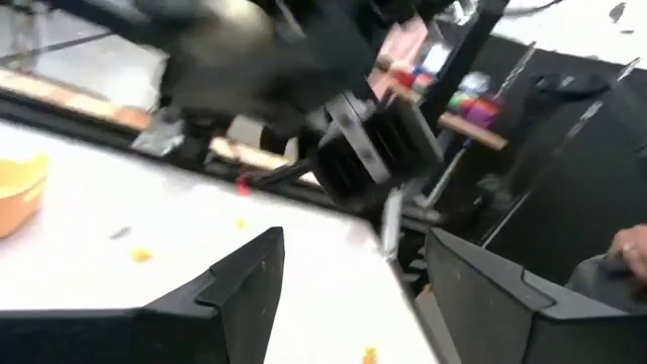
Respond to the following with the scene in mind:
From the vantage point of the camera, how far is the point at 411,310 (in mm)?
486

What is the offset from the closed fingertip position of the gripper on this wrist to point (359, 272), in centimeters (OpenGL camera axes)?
(4.1, -11.8, -40.2)

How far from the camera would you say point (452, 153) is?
95.76 inches

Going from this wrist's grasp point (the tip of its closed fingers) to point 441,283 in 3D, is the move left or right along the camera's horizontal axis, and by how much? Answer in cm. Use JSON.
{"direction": "right", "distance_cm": 2.3}

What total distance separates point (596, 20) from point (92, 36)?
446.6 centimetres

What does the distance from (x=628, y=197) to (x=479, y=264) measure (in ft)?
7.514

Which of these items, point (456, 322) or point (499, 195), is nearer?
point (456, 322)

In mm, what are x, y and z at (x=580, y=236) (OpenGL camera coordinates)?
(1493, -300, -1902)

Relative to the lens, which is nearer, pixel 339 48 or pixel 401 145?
pixel 339 48

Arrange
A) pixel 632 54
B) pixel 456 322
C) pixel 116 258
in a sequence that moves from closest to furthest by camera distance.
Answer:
pixel 456 322 < pixel 116 258 < pixel 632 54

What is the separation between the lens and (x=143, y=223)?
0.401 meters

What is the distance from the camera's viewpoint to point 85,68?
8.453ft

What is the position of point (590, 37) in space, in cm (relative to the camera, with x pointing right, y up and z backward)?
(212.1, 117.9, -259.8)

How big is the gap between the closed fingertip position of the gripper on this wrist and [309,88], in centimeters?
7.0

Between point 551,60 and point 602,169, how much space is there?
1020 mm

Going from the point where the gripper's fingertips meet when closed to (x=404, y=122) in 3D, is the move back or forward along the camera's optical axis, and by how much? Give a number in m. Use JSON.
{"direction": "forward", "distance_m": 0.042}

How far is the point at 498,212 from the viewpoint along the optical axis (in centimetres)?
70.4

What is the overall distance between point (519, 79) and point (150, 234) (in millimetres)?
2948

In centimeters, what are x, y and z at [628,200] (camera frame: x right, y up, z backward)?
(161.2, -8.4, -173.1)

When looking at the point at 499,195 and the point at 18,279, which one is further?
the point at 499,195

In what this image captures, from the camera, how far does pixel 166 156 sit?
1.735 feet

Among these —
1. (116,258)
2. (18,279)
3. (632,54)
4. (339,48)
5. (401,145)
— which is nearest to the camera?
(339,48)

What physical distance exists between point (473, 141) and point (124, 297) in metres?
2.760

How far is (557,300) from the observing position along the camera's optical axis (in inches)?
2.41

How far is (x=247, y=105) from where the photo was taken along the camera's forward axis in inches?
5.23

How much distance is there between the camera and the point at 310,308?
402mm

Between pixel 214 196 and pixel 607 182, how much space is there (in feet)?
7.315
